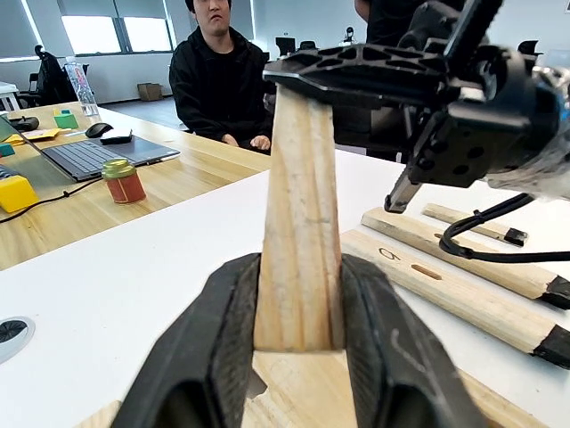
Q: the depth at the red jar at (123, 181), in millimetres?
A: Roughly 478 mm.
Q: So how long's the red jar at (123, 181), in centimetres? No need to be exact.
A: Roughly 8 cm.
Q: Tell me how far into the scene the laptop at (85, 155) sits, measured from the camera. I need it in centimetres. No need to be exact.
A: Roughly 69 cm.
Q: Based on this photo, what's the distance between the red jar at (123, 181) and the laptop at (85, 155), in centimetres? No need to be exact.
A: Roughly 33 cm.
